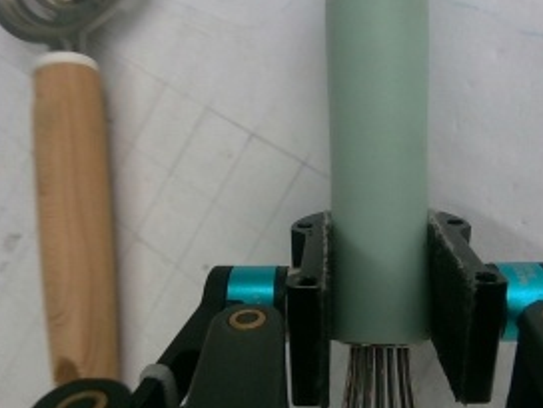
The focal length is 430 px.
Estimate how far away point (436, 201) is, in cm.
11.1
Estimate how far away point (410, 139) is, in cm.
9.1
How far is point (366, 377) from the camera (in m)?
0.087
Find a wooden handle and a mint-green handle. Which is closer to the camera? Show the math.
Wooden handle: at (70, 143), depth ≈ 12.9 cm
Mint-green handle: at (376, 21), depth ≈ 8.9 cm
Compare the depths: 8.9 < 12.9
Closer: mint-green handle
